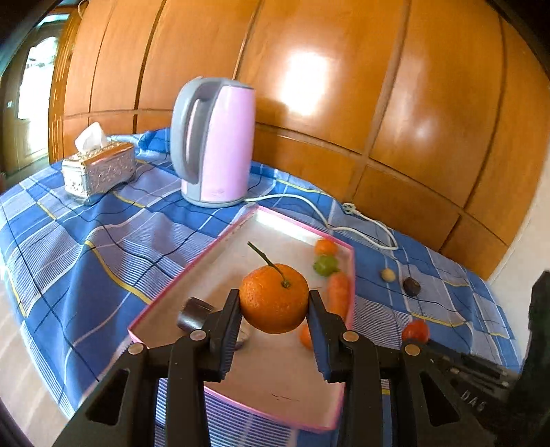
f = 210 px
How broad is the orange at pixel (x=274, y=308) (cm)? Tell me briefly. 3.6 cm
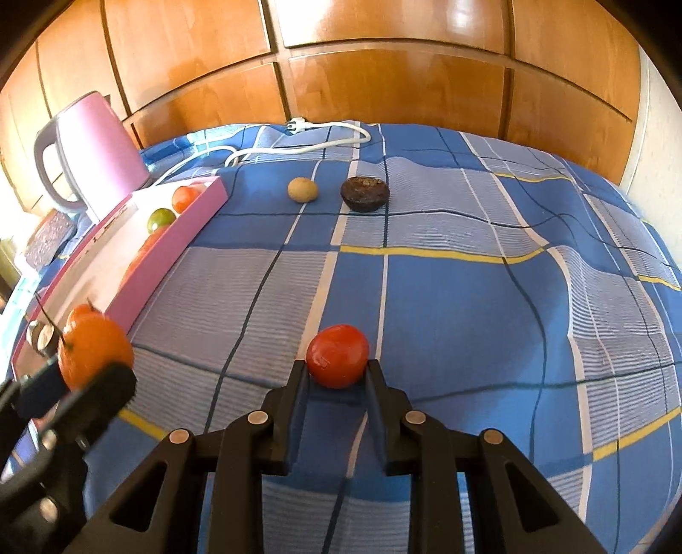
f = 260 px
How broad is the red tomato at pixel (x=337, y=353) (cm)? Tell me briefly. 2.8 cm
